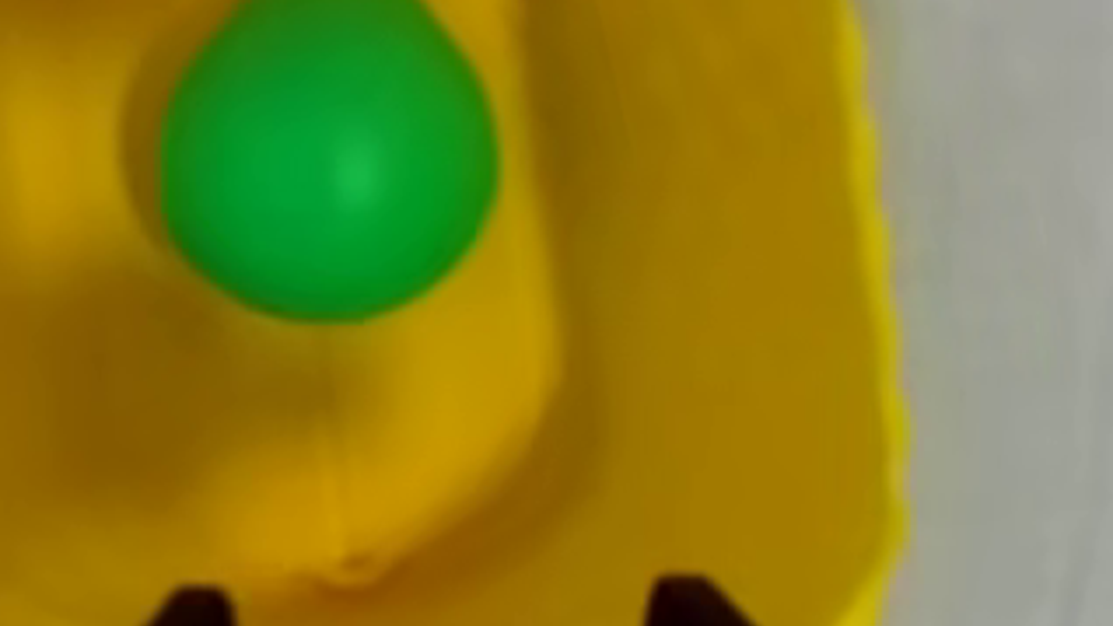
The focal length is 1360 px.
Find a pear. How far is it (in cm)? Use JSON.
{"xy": [327, 131], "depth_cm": 23.9}
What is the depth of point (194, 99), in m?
0.248
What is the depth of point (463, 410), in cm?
31.0
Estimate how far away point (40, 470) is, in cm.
28.4
